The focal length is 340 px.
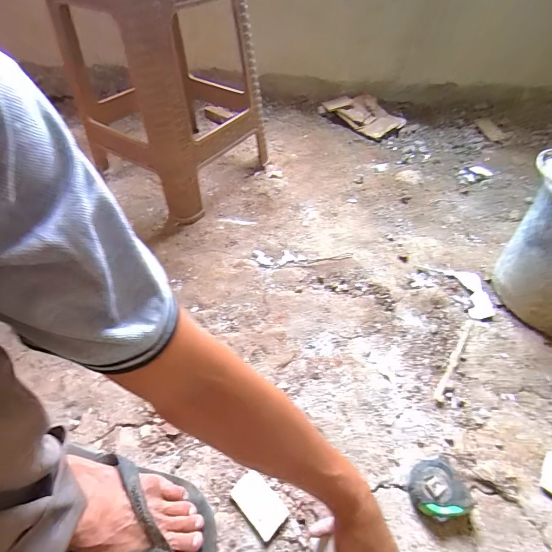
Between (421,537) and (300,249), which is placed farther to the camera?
(300,249)

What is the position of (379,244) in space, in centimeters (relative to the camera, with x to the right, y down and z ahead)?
(24.8, -7.4, 81.1)

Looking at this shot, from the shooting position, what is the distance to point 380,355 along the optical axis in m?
0.632

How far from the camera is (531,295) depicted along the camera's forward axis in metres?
0.645

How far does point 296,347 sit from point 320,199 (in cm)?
46.0

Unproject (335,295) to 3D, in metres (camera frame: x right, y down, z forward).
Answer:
(0.124, 0.041, 0.707)

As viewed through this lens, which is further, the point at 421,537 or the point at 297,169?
the point at 297,169

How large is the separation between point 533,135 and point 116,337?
163.3cm

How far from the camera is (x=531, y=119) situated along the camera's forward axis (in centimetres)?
136.7

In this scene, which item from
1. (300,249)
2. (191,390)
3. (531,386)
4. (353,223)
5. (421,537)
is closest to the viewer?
(191,390)

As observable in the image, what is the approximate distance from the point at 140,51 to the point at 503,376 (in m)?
0.863

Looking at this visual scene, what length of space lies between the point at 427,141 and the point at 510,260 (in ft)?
2.269

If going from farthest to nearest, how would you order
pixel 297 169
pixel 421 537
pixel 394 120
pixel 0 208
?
pixel 394 120 > pixel 297 169 > pixel 421 537 > pixel 0 208

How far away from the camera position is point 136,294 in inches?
8.12

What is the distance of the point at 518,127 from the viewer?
4.403 ft

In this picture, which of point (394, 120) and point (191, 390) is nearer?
point (191, 390)

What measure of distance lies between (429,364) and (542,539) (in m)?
0.265

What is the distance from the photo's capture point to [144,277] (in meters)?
0.207

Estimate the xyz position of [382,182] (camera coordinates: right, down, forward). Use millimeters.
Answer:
(317, -280, 1010)

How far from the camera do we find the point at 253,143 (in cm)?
107.1

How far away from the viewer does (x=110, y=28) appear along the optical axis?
1.006m

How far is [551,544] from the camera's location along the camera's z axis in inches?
17.39

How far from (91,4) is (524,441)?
1.006 metres
